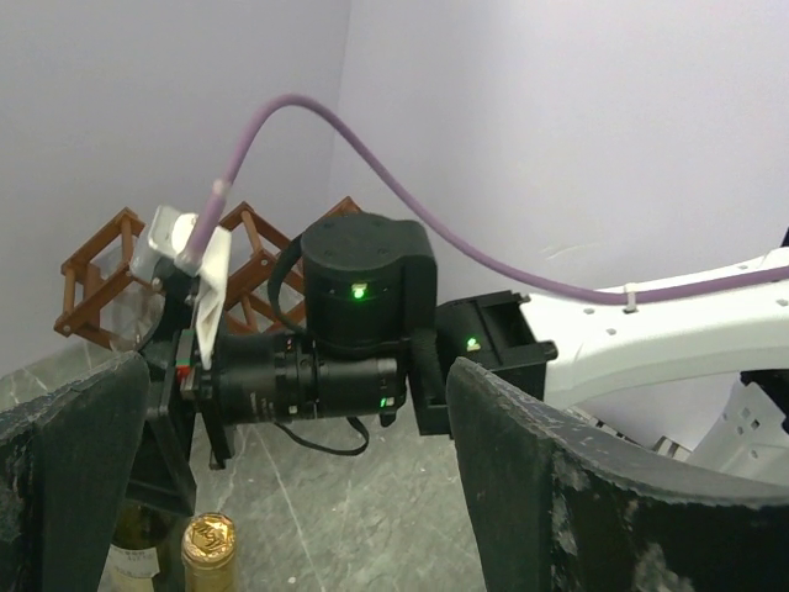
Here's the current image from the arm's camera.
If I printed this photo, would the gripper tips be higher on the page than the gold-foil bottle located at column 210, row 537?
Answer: Yes.
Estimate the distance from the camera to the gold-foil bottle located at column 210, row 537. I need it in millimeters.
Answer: 270 millimetres.
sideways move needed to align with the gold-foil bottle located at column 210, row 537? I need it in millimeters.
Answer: Left: 49 millimetres.
